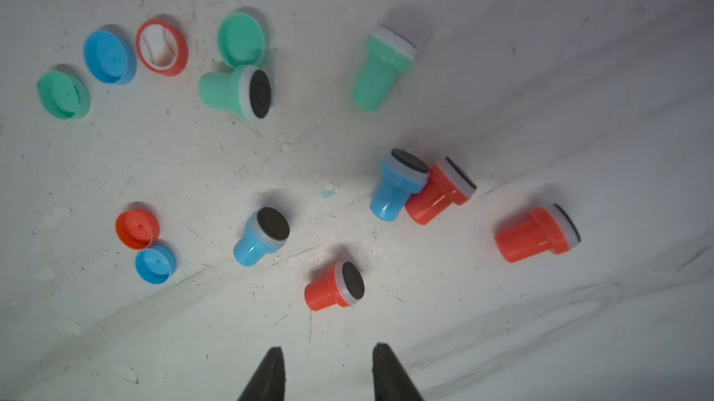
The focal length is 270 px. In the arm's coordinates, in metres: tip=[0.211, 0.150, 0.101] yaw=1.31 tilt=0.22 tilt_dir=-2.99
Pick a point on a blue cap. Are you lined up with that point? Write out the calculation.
Blue cap: pixel (155, 263)
Going straight down, the gripper lands at: (340, 257)
Offset right in the image ≈ -0.135 m
Offset up in the image ≈ -0.014 m
Image right, in the arm's axes = (cos(yaw), sin(yaw)) = (cos(1.31), sin(1.31)) = (0.258, 0.966)
Image up, in the arm's axes = (-sin(yaw), cos(yaw)) = (-0.966, 0.258)
Move = offset right * image right + offset up * image up = -0.135 * (0.258, 0.966) + (-0.014) * (-0.966, 0.258) = (-0.021, -0.134) m
New position = tip + move = (0.211, 0.150) + (-0.021, -0.134) = (0.190, 0.016) m
Length of the move = sqrt((-0.021)^2 + (-0.134)^2) = 0.136 m
Lined up (within 0.02 m)? 0.136 >= 0.02, so no
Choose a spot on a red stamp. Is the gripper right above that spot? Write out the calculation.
Red stamp: pixel (333, 287)
Going straight down, the gripper lands at: (340, 257)
Offset right in the image ≈ -0.004 m
Offset up in the image ≈ -0.013 m
Image right, in the arm's axes = (cos(yaw), sin(yaw)) = (cos(1.31), sin(1.31)) = (0.258, 0.966)
Image up, in the arm's axes = (-sin(yaw), cos(yaw)) = (-0.966, 0.258)
Move = offset right * image right + offset up * image up = -0.004 * (0.258, 0.966) + (-0.013) * (-0.966, 0.258) = (0.012, -0.007) m
New position = tip + move = (0.211, 0.150) + (0.012, -0.007) = (0.223, 0.143) m
Length of the move = sqrt(0.012^2 + (-0.007)^2) = 0.014 m
Lined up (within 0.02 m)? 0.014 < 0.02, so yes
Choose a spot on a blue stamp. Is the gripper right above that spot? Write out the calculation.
Blue stamp: pixel (260, 237)
Going straight down, the gripper lands at: (340, 257)
Offset right in the image ≈ -0.047 m
Offset up in the image ≈ 0.017 m
Image right, in the arm's axes = (cos(yaw), sin(yaw)) = (cos(1.31), sin(1.31)) = (0.258, 0.966)
Image up, in the arm's axes = (-sin(yaw), cos(yaw)) = (-0.966, 0.258)
Move = offset right * image right + offset up * image up = -0.047 * (0.258, 0.966) + 0.017 * (-0.966, 0.258) = (-0.029, -0.041) m
New position = tip + move = (0.211, 0.150) + (-0.029, -0.041) = (0.182, 0.109) m
Length of the move = sqrt((-0.029)^2 + (-0.041)^2) = 0.050 m
Lined up (within 0.02 m)? 0.050 >= 0.02, so no
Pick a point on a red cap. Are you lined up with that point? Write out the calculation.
Red cap: pixel (137, 229)
Going straight down, the gripper lands at: (340, 257)
Offset right in the image ≈ -0.145 m
Offset up in the image ≈ 0.010 m
Image right, in the arm's axes = (cos(yaw), sin(yaw)) = (cos(1.31), sin(1.31)) = (0.258, 0.966)
Image up, in the arm's axes = (-sin(yaw), cos(yaw)) = (-0.966, 0.258)
Move = offset right * image right + offset up * image up = -0.145 * (0.258, 0.966) + 0.010 * (-0.966, 0.258) = (-0.047, -0.137) m
New position = tip + move = (0.211, 0.150) + (-0.047, -0.137) = (0.164, 0.013) m
Length of the move = sqrt((-0.047)^2 + (-0.137)^2) = 0.145 m
Lined up (within 0.02 m)? 0.145 >= 0.02, so no
